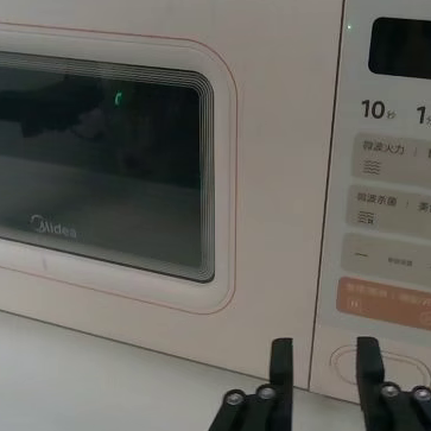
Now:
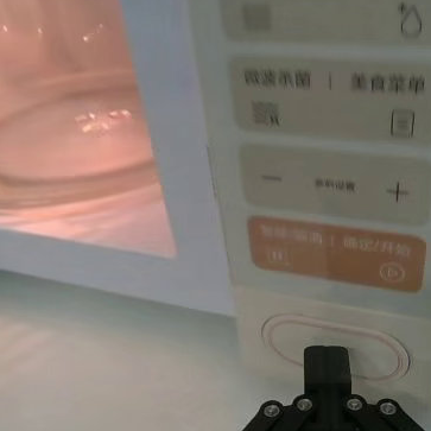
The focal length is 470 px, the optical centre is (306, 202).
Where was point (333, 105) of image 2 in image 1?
[406, 216]
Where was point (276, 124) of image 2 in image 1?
[370, 223]
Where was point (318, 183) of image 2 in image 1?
[390, 260]
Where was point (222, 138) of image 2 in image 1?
[335, 228]
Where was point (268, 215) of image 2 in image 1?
[354, 277]
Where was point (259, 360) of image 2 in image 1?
[323, 380]
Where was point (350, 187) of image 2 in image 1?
[409, 263]
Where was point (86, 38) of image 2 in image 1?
hidden
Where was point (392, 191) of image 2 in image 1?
out of view
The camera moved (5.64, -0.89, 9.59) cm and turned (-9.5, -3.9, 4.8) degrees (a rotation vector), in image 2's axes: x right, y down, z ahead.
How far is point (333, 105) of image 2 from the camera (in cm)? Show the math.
Same point in image 1: (406, 216)
Lens distortion: small
With the camera's turn undone = (406, 216) rotated by (9.5, 3.9, -4.8) degrees = (439, 127)
Parallax in x = 439 - 333 = 106 px
Pixels from centre = 439 - 306 = 133 px
Depth = (focal length · move right - pixels from centre · move ahead) / parallax = (470 · 5.64 - 133 · 9.59) / 106 = (2650.8 - 1275.47) / 106 = 1375.33 / 106 = 13.0 cm
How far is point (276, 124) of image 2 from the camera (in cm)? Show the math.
Same point in image 1: (370, 223)
Lens distortion: small
With the camera's turn undone = (370, 223) rotated by (9.5, 3.9, -4.8) degrees = (402, 138)
Parallax in x = 402 - 276 = 126 px
Pixels from centre = 402 - 306 = 96 px
Depth = (focal length · move right - pixels from centre · move ahead) / parallax = (470 · 5.64 - 96 · 9.59) / 126 = (2650.8 - 920.64) / 126 = 1730.16 / 126 = 13.7 cm
